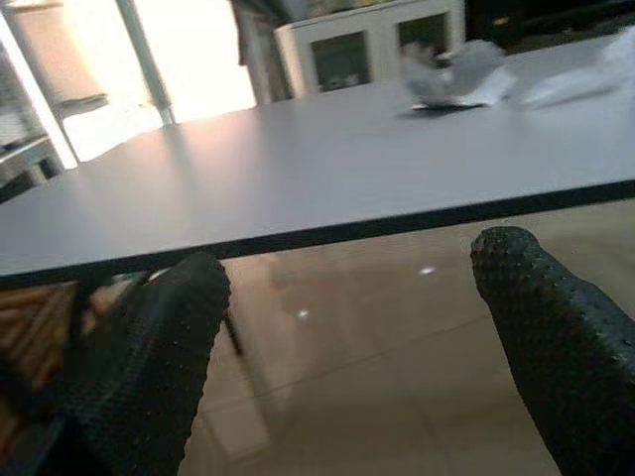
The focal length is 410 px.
Query: Compute the depth of pixel (562, 374) in camera coordinates. In millimeters, please.
Result: 67 mm
Query: which is deeper pixel (458, 97) or pixel (518, 270)
Result: pixel (458, 97)
Query: What's the depth of pixel (320, 230) in this frame? In millimeters, please.
Result: 279 mm
Query: How far from pixel (551, 435) is pixel (562, 374)? In millimeters, please.
Result: 12 mm
Query: What's the depth to pixel (182, 386)? In millimeters, please.
Result: 72 mm
